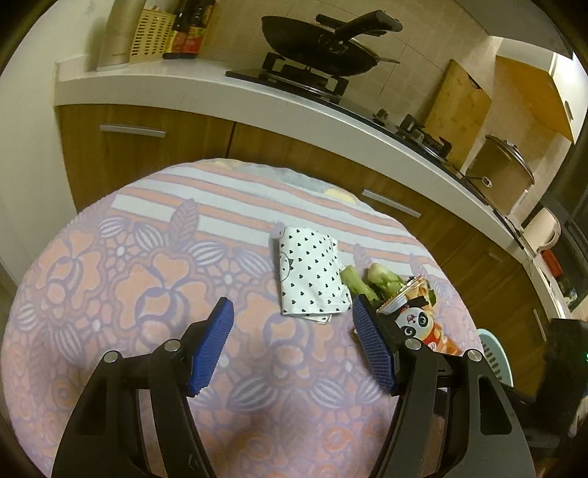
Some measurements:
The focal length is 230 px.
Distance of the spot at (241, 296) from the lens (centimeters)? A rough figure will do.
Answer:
~17 cm
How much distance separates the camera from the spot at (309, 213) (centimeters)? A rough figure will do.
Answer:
~27 cm
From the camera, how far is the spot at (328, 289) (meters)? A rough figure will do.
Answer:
~0.19 m
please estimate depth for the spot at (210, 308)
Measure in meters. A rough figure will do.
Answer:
~0.16 m
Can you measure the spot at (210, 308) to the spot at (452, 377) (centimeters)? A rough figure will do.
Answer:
~16 cm
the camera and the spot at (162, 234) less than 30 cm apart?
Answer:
yes
